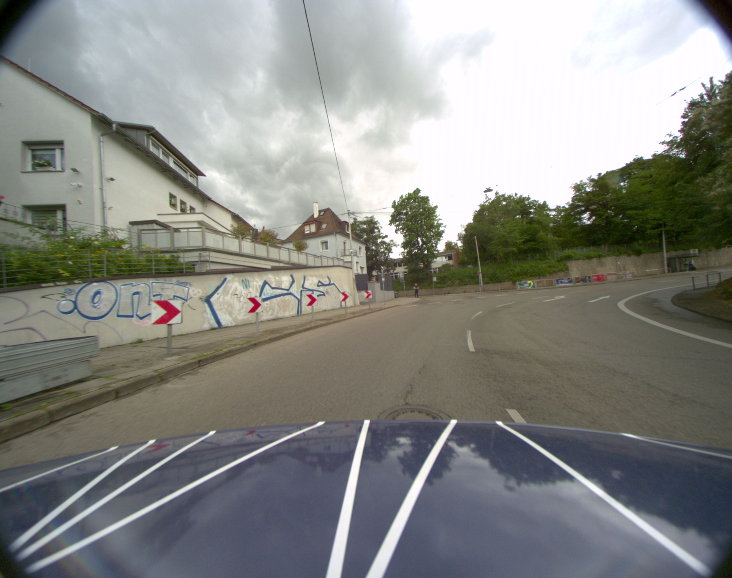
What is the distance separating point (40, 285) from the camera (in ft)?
21.6

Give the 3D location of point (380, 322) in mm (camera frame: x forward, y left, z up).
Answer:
(10581, -544, -1274)

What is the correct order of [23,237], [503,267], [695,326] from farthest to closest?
[503,267], [23,237], [695,326]

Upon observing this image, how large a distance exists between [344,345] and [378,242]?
5017cm

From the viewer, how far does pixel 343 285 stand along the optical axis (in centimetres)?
2143

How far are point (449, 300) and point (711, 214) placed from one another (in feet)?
44.4

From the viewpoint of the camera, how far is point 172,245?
1113cm

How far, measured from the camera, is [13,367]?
3133 mm

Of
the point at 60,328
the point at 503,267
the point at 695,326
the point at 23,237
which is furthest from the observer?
the point at 503,267

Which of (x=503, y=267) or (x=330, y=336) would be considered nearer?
(x=330, y=336)

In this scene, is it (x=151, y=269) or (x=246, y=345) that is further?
(x=151, y=269)

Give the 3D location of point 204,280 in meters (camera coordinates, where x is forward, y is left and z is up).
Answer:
(10.44, 6.62, 0.48)

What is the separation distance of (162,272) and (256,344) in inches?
215

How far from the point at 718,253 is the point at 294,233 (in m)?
73.8

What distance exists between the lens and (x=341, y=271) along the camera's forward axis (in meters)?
21.6

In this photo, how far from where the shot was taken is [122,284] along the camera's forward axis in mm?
7938

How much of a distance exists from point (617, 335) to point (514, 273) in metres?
33.1

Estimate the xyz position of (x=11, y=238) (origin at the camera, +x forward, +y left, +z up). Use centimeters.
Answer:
(780, 1081, 161)

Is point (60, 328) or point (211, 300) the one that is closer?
point (60, 328)

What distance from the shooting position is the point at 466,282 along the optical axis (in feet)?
135

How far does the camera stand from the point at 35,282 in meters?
6.44

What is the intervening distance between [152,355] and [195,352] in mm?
1135

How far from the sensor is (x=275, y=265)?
1506cm
